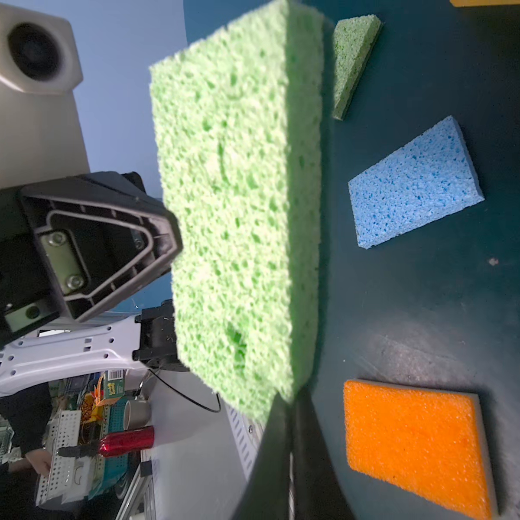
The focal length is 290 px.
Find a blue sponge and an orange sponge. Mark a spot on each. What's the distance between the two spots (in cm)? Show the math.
Blue sponge: pixel (420, 185), depth: about 26.9 cm
Orange sponge: pixel (417, 445), depth: about 22.4 cm
Gap in the image plane: about 19.6 cm
Depth gap = 26.9 - 22.4 = 4.5 cm
Total distance = sqrt(gap in the image plane^2 + depth gap^2) = sqrt(19.6^2 + 4.5^2) = 20.1 cm
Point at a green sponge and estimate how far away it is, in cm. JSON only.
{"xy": [241, 94], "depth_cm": 7.5}
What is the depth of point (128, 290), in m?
0.136
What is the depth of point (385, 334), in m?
0.285
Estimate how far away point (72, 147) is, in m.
0.150
